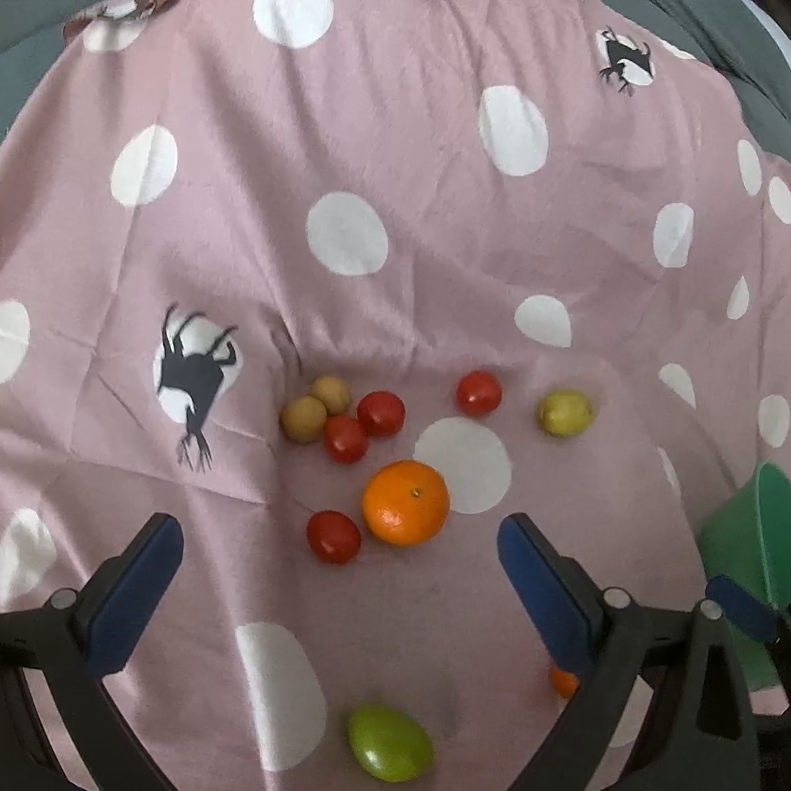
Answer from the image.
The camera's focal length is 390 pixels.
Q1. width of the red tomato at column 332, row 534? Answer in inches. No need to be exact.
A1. I'd put it at 1 inch.

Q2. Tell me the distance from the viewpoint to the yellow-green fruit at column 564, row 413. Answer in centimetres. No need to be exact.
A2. About 24 centimetres.

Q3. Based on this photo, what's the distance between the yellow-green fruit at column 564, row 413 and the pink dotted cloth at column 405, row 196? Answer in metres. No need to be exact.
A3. Roughly 0.20 metres.

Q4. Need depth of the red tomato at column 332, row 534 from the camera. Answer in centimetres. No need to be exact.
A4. Around 18 centimetres.

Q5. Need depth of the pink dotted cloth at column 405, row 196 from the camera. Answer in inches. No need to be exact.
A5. Maybe 10 inches.

